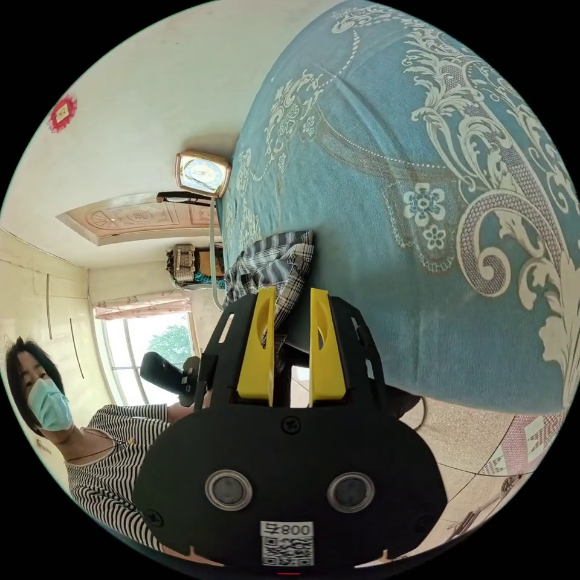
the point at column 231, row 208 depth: 82 cm
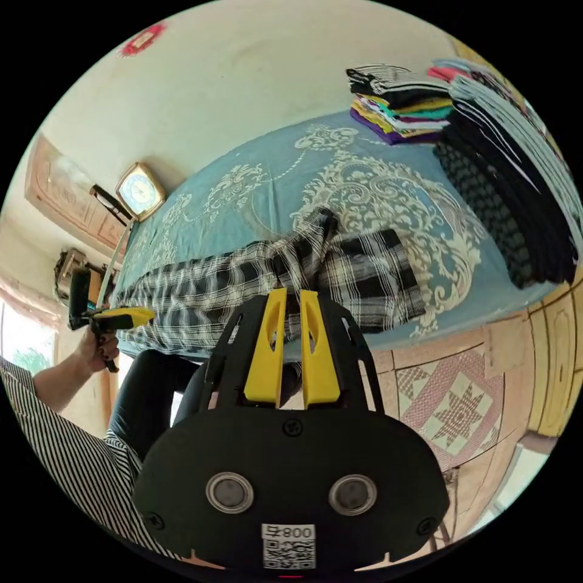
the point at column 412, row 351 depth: 61 cm
